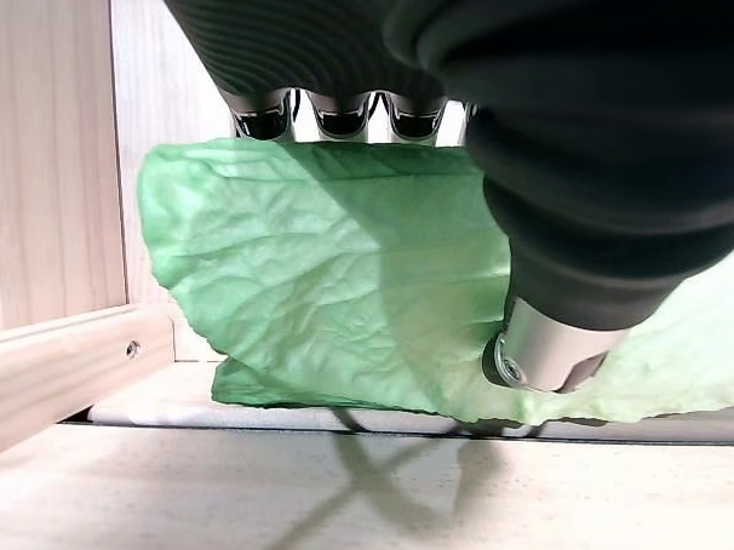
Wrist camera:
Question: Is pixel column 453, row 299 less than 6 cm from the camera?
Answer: No.

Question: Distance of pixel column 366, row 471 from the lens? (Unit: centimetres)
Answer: 10.6 cm.

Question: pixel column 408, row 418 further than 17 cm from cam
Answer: No.

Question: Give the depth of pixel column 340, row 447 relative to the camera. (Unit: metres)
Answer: 0.117 m.

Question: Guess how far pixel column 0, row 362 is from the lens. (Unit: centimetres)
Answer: 11.7 cm.

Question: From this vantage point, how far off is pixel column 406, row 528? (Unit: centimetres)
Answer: 8.6 cm.

